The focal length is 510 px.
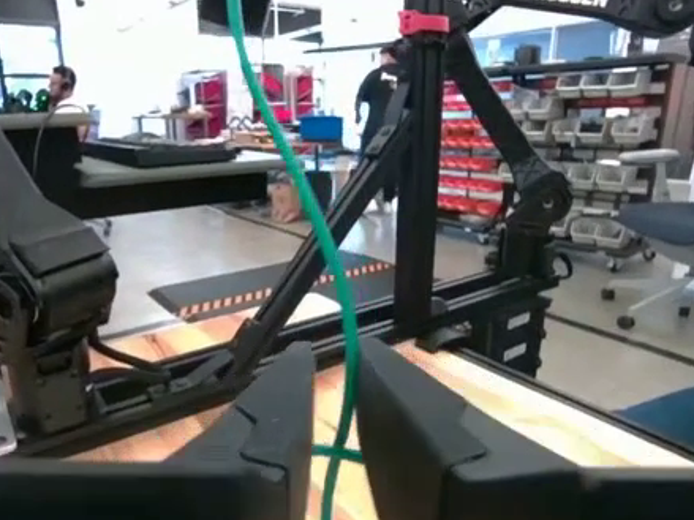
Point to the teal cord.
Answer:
(334, 465)

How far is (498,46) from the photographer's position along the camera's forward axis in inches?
153.15

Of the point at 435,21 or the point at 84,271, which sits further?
the point at 435,21

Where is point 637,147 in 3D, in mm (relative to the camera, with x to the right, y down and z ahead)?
(1620, -628, 3073)

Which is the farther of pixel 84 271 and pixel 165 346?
pixel 165 346

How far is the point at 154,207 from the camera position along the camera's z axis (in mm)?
733

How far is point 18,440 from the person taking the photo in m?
0.334

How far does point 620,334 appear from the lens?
238.2cm

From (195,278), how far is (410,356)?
8.813 feet

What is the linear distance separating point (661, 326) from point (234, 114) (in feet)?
12.537

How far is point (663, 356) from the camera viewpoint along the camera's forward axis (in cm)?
218.3

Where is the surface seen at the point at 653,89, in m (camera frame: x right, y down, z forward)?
(1.666, -0.934, 3.013)

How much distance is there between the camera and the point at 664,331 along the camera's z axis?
7.960 ft

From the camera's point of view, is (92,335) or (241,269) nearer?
(92,335)

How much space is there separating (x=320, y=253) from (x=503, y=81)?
11.369 ft

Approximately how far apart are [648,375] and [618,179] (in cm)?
151.8

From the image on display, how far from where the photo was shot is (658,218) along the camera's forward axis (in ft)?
7.929

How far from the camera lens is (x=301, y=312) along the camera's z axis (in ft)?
2.012
